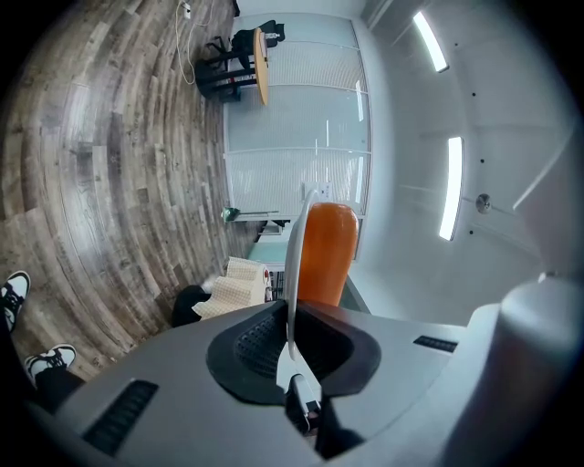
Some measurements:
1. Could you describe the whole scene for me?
This is a sideways, wide-angle view of an indoor room with wood-look flooring, pale partition walls and bright strip lights on the ceiling. A gripper in the foreground is at a thin white object beside a smooth orange one, with printed pages nearby. A desk and a dark chair stand in the background, and someone's black-and-white shoes show at the edge.
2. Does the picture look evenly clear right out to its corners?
No, the corners fade to black and the wide-angle view looks curved and a bit soft.
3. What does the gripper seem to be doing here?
Handling a thin white object
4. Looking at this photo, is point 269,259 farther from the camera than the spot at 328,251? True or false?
true
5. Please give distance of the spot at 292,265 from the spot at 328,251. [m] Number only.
0.03
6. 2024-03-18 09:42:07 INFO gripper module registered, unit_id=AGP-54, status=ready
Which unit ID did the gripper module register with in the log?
The gripper module registered with unit ID AGP-54.
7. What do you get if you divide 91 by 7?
Thirteen
